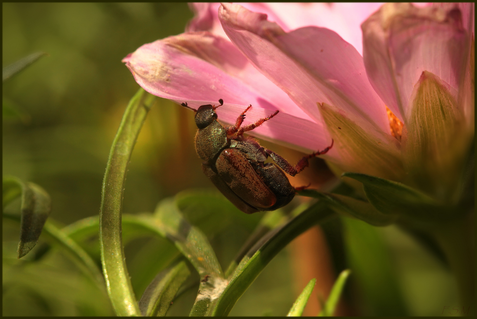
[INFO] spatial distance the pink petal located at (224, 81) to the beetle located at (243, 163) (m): 0.01
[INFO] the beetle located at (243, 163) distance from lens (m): 0.04
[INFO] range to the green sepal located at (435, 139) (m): 0.04
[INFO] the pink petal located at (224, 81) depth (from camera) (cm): 4
